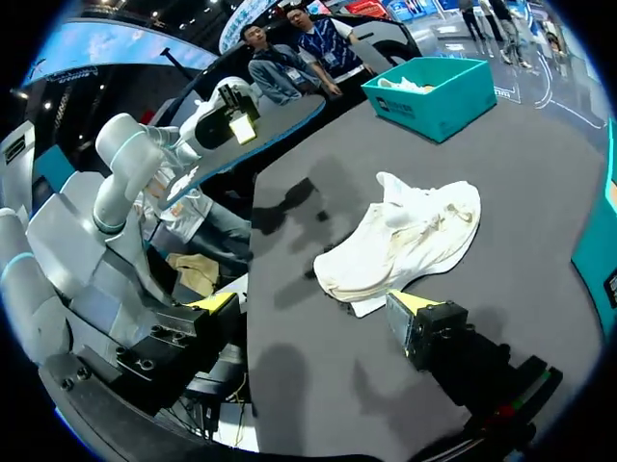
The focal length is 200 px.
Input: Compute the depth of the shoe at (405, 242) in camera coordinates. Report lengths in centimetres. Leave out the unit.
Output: 22.5
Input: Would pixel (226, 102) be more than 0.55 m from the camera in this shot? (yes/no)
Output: No.
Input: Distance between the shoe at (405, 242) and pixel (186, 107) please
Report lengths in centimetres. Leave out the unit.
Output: 294.4
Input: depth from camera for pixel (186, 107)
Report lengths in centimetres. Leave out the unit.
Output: 200.1
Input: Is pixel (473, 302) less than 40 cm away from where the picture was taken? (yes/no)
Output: Yes.
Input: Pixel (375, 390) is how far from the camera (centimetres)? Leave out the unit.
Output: 20.2
